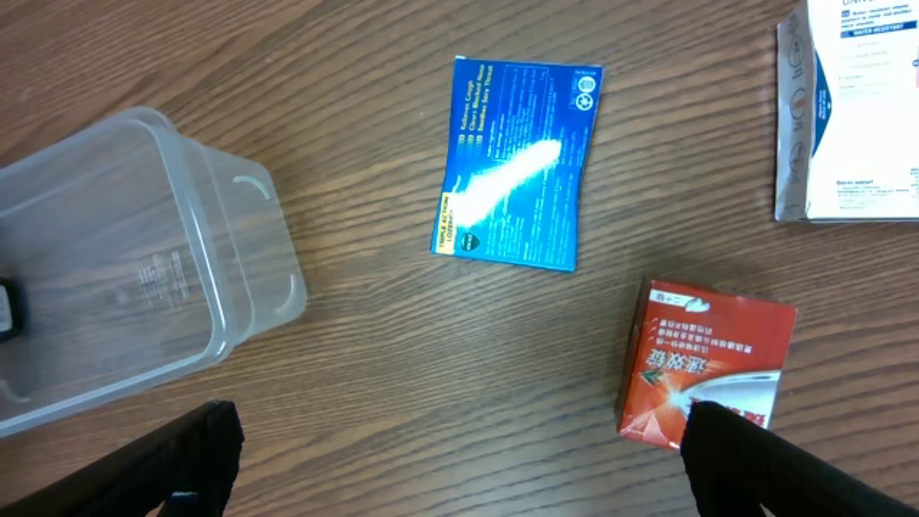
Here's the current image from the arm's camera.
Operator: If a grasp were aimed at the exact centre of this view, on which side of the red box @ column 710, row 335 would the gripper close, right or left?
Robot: left
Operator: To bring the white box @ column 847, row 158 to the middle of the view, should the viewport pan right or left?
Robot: right
